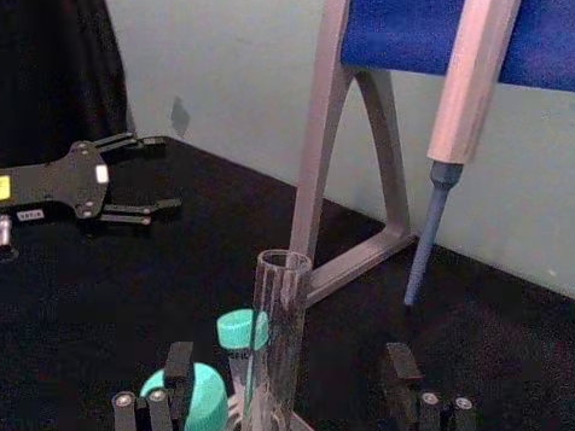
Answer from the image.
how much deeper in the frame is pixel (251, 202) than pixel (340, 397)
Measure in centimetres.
About 28.1cm further away.

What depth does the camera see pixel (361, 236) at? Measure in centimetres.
That's 52.5cm.

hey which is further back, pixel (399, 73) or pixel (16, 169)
Pixel (399, 73) is deeper.

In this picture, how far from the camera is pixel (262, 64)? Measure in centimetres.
The camera is 61.7cm from pixel (262, 64).

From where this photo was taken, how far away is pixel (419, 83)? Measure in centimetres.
About 45.4cm from the camera.

